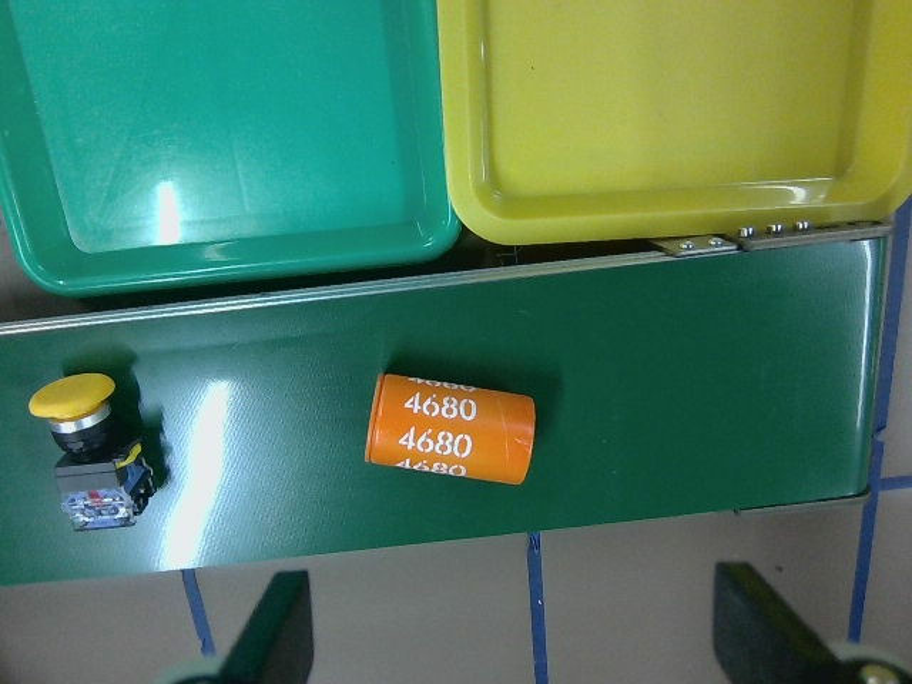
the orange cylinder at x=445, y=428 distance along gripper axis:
0.168m
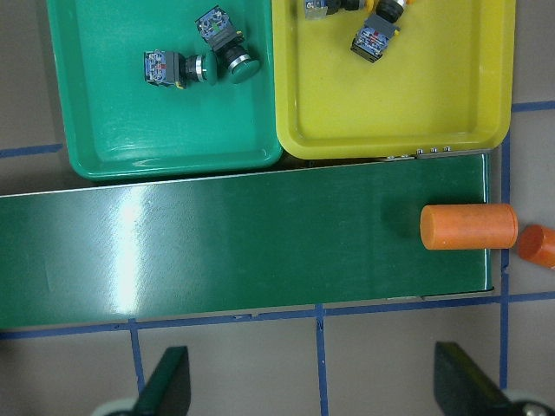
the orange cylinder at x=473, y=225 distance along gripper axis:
0.241m
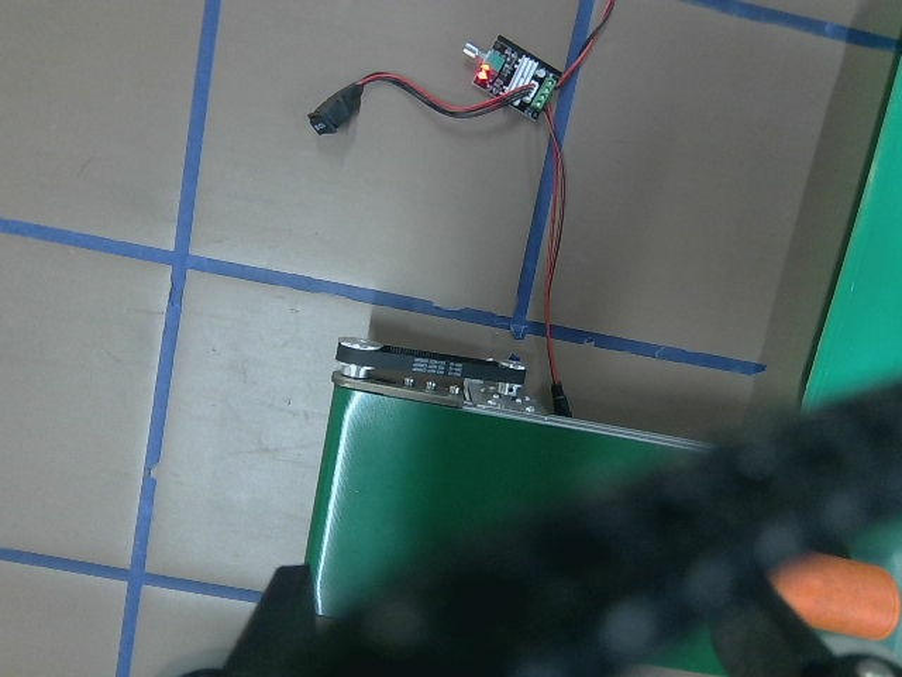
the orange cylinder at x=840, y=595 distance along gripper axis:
0.219m
